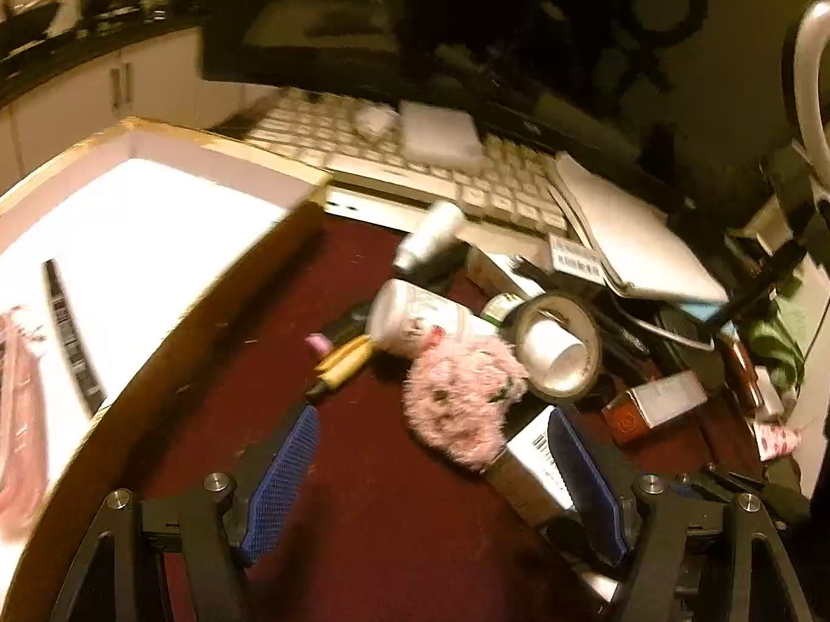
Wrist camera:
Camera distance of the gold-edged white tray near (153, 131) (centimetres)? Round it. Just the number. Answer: 22
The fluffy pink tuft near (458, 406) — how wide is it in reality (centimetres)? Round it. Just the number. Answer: 5
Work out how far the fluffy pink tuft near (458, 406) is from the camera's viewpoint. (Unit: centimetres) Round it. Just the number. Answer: 16
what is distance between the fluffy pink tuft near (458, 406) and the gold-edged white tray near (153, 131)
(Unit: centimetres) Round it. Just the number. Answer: 32
